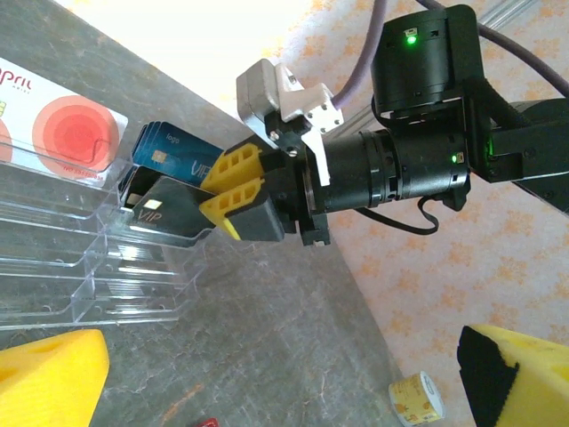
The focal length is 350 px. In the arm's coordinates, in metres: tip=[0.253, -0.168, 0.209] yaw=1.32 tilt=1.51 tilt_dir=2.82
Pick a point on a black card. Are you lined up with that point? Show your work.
Black card: at (169, 213)
Spot straight below the gripper: below the picture
Error right in the picture ≈ -0.010 m
Error up in the picture ≈ 0.175 m
Picture right, in the arm's axes = (cos(yaw), sin(yaw)) = (cos(1.32), sin(1.32)) = (0.248, 0.969)
Picture up, in the arm's axes = (-sin(yaw), cos(yaw)) = (-0.969, 0.248)
Move = error right × picture right + error up × picture up = -0.010 × (0.248, 0.969) + 0.175 × (-0.969, 0.248) = (-0.172, 0.034) m
Goal = tip + move = (0.253, -0.168) + (-0.172, 0.034) = (0.081, -0.134) m
Distance to move = √((-0.172)² + 0.034²) = 0.175 m
Lined up (within 0.02 m)? 0.175 ≥ 0.02, so no
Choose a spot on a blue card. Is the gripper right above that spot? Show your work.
Blue card: at (173, 152)
Spot straight below the gripper: below the picture
Error right in the picture ≈ -0.040 m
Error up in the picture ≈ 0.199 m
Picture right, in the arm's axes = (cos(yaw), sin(yaw)) = (cos(1.32), sin(1.32)) = (0.248, 0.969)
Picture up, in the arm's axes = (-sin(yaw), cos(yaw)) = (-0.969, 0.248)
Move = error right × picture right + error up × picture up = -0.040 × (0.248, 0.969) + 0.199 × (-0.969, 0.248) = (-0.203, 0.011) m
Goal = tip + move = (0.253, -0.168) + (-0.203, 0.011) = (0.050, -0.157) m
Distance to move = √((-0.203)² + 0.011²) = 0.203 m
Lined up (within 0.02 m)? 0.203 ≥ 0.02, so no
